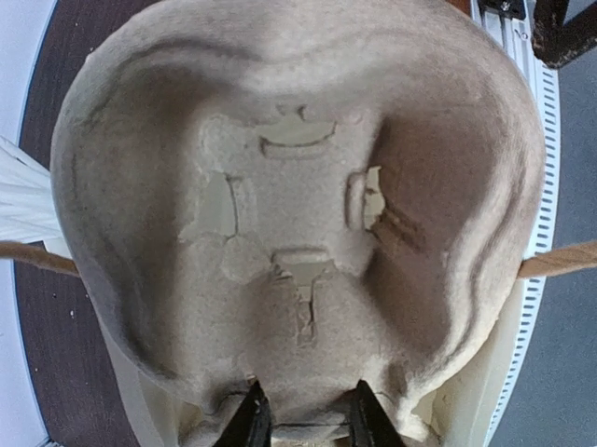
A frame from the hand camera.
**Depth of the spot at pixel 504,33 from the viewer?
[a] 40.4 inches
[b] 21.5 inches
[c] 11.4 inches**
c

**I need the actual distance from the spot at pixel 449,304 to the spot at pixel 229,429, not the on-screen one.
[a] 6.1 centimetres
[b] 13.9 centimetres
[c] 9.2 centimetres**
a

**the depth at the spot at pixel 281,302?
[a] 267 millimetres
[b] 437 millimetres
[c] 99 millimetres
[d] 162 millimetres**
c

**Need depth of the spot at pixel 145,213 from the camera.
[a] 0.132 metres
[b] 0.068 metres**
b

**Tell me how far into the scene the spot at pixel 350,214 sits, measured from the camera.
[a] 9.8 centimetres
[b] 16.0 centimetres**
a

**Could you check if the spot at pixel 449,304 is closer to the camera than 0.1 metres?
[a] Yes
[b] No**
a

